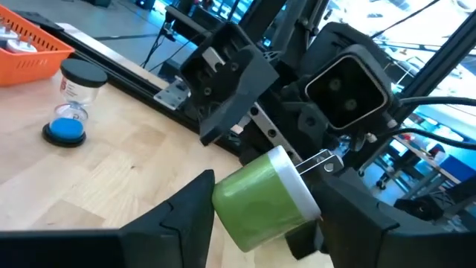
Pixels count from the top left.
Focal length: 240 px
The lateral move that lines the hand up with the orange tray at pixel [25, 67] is 30.0 centimetres left.
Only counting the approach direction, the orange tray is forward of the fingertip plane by 23.6 centimetres.
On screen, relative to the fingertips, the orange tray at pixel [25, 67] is higher.
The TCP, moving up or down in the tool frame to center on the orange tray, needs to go 3.3 centimetres up.
